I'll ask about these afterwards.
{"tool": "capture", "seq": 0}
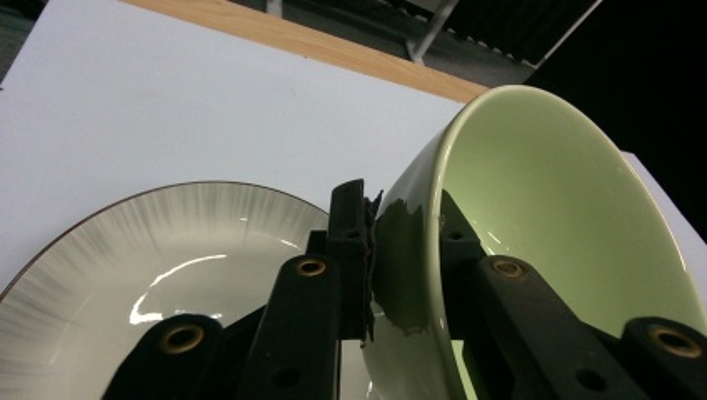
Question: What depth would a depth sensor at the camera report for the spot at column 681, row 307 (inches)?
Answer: 5.5

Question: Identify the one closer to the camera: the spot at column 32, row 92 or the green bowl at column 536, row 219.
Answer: green bowl at column 536, row 219

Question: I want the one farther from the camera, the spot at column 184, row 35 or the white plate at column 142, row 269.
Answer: spot at column 184, row 35

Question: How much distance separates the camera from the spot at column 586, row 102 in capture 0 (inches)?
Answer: 50.8

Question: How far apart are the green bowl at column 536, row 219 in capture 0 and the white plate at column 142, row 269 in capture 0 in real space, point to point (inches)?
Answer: 7.8

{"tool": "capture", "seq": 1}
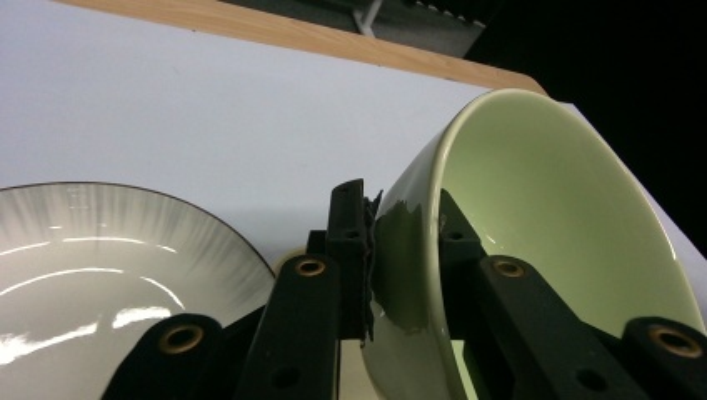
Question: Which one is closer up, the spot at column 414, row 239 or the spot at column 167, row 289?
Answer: spot at column 414, row 239

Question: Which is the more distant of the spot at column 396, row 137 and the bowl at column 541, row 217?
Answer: spot at column 396, row 137

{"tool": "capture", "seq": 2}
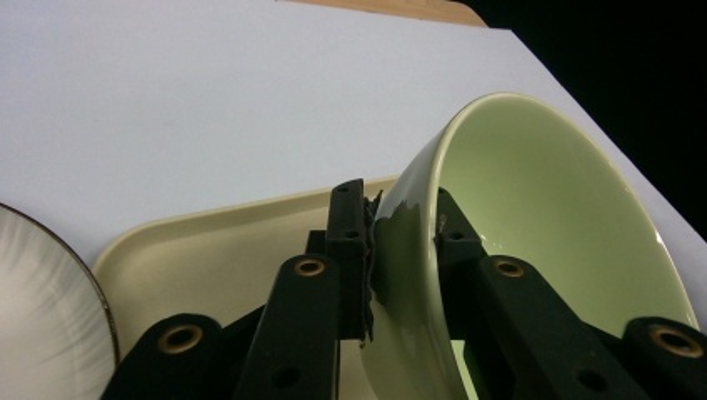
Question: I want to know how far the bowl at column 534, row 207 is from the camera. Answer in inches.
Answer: 7.0

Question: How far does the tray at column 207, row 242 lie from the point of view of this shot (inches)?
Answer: 7.8

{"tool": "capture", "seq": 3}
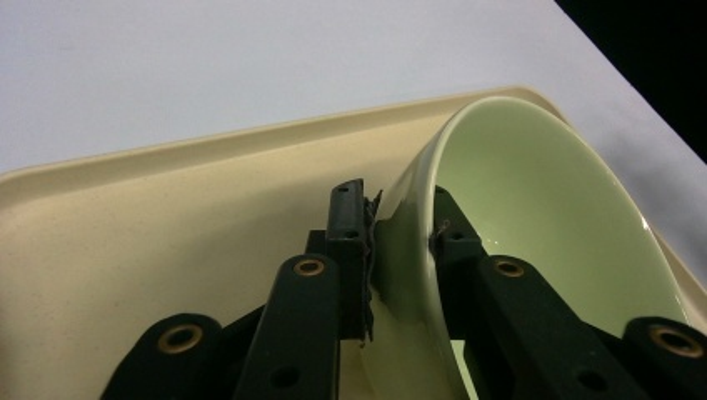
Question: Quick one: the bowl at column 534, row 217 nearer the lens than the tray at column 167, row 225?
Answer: no

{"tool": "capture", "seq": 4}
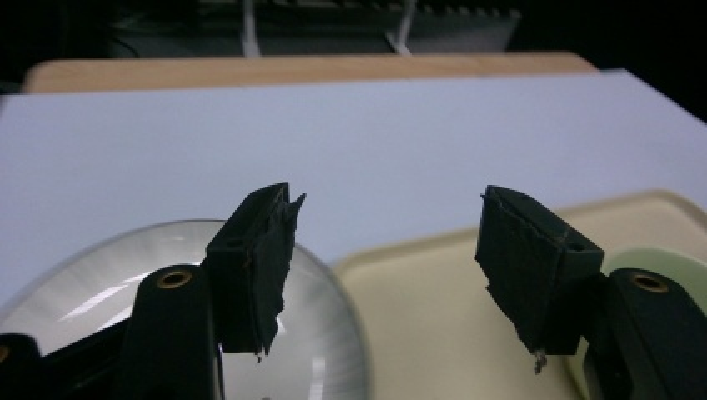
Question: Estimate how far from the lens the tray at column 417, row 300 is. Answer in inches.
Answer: 9.7

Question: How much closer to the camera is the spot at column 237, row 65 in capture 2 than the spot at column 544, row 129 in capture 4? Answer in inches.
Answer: 5.4

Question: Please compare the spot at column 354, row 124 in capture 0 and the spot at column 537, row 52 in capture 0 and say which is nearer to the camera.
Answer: spot at column 354, row 124 in capture 0

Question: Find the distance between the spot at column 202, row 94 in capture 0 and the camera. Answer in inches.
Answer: 11.0

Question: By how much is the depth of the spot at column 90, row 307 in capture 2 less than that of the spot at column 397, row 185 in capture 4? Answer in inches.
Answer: 7.1

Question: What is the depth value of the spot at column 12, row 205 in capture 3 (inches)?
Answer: 5.3

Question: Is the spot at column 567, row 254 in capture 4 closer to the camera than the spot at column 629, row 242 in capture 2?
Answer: yes

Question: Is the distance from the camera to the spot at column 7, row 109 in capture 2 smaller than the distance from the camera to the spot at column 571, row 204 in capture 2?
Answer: no

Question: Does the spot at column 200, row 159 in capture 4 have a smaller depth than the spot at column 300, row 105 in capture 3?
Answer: no

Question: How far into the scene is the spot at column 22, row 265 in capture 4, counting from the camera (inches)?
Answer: 8.7

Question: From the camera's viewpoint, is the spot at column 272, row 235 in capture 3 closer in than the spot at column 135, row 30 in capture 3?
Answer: yes

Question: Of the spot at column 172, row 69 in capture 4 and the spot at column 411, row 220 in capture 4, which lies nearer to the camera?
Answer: spot at column 411, row 220 in capture 4

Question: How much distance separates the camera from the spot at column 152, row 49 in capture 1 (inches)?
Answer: 11.4

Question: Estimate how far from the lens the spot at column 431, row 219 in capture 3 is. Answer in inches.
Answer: 3.2

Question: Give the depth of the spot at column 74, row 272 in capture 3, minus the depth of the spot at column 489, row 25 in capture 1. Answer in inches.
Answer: -52.6

